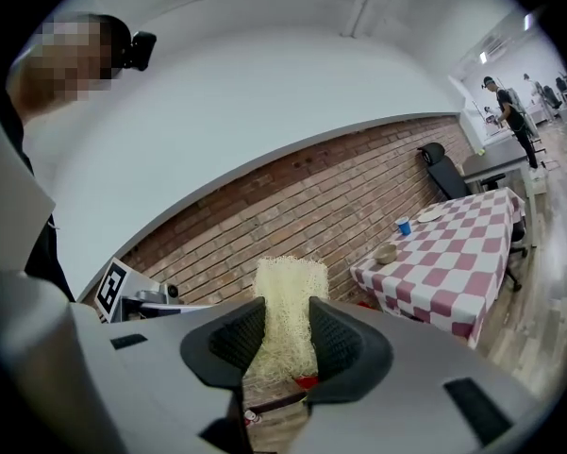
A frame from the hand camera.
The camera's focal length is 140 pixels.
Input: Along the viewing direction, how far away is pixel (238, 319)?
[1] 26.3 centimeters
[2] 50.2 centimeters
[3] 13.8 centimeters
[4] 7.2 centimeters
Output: 4
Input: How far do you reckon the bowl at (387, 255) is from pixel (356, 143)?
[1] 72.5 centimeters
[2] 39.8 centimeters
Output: 1
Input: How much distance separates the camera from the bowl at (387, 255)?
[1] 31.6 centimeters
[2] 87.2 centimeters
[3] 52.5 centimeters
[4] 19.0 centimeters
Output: 3
